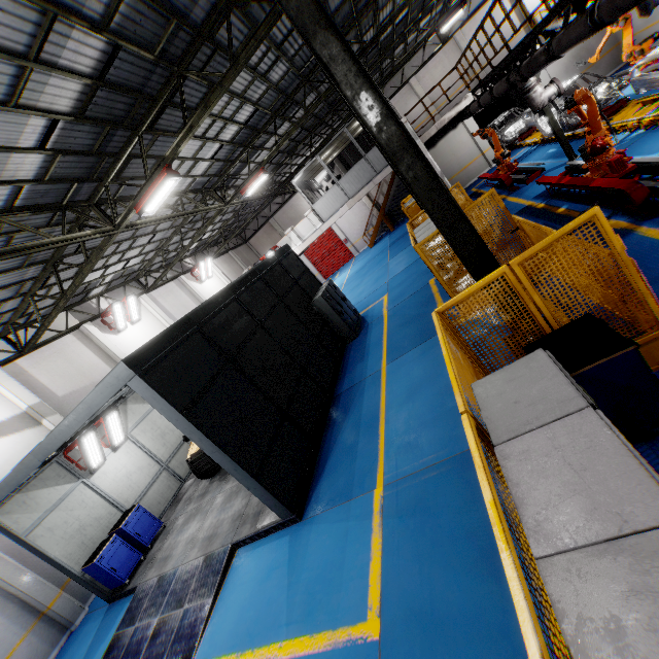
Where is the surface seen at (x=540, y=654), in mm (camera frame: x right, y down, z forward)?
(790, 1219, 1236)

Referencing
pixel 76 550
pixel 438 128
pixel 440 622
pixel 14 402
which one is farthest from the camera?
pixel 438 128

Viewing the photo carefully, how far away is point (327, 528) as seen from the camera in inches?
232

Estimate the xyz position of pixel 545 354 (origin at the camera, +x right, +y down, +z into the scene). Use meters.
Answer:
(1.60, 0.19, 2.44)

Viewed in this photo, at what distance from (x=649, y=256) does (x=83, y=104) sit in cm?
1133

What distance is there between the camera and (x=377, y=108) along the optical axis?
4754mm

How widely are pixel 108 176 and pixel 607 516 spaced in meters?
12.2

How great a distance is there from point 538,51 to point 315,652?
43.8 ft

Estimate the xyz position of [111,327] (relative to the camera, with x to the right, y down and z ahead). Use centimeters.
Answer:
(-1107, -8, 1675)

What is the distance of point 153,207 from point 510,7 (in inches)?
1146

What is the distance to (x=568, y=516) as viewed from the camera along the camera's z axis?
5.11 feet

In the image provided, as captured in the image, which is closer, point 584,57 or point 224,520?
point 224,520

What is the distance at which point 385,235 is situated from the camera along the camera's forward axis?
2922cm

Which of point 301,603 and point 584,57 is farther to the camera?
point 584,57

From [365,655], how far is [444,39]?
32277mm

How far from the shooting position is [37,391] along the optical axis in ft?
42.2

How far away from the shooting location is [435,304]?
33.7ft

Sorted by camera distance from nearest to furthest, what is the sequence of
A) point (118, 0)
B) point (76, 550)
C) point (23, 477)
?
point (118, 0), point (23, 477), point (76, 550)

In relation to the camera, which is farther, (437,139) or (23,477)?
(437,139)

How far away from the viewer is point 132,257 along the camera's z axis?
16.6m

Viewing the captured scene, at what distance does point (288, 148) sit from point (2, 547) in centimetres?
2272

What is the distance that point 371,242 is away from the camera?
2903 cm

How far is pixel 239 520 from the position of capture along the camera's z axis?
784cm
